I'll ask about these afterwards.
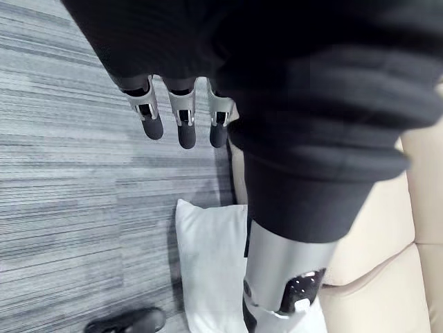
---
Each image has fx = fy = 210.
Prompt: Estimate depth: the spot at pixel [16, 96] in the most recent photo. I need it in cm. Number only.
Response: 48.2

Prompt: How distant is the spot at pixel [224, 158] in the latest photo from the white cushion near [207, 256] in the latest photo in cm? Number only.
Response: 35.5

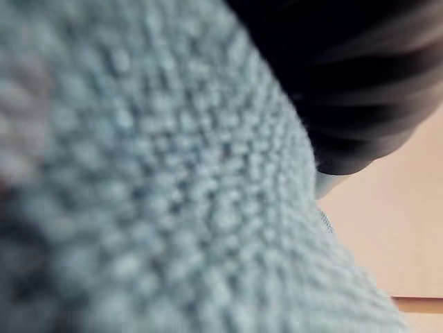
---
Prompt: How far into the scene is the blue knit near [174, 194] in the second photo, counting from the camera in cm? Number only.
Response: 4.1

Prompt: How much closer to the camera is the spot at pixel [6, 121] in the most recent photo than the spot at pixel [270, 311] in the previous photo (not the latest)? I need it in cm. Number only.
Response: 4.4

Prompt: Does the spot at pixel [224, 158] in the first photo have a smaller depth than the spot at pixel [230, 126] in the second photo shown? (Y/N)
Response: N.

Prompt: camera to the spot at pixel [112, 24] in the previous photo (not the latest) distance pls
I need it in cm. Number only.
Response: 6.2

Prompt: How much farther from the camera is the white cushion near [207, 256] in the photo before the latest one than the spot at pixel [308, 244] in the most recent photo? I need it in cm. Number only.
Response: 53.3

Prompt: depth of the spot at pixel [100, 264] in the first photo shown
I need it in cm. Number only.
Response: 52.7

